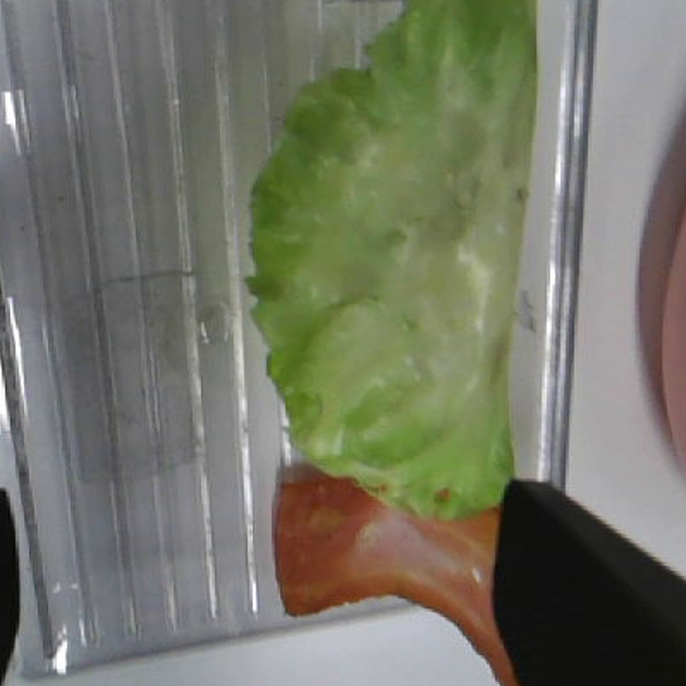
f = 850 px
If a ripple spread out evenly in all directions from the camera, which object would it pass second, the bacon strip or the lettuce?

The bacon strip.

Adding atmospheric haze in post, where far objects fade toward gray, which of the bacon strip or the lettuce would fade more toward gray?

The bacon strip.

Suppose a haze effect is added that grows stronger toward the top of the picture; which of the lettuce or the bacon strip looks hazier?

The lettuce.

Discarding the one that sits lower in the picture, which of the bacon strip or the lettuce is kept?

The lettuce.

